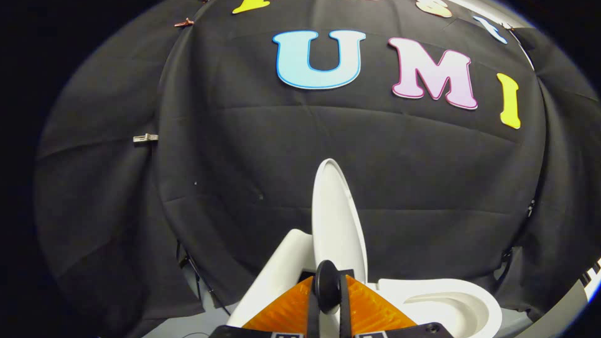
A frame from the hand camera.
| the bowl at [456, 306] camera depth | 34.6cm |
| camera-nearest of point [195, 156] and point [366, 307] | point [366, 307] |
| point [278, 328] depth estimate | 6.6cm |
| farther from lens, point [441, 320] or point [218, 157] | point [218, 157] |
